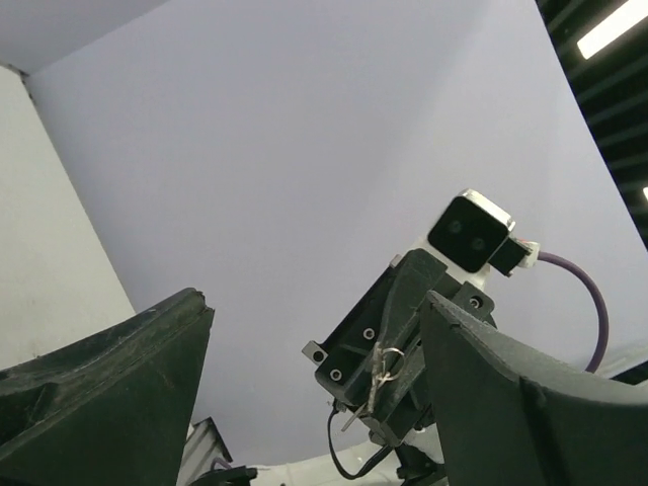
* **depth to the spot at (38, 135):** 74.1 cm
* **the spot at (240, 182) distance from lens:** 82.1 cm
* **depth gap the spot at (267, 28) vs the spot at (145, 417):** 73.3 cm
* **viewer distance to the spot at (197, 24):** 83.1 cm
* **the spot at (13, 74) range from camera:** 75.6 cm
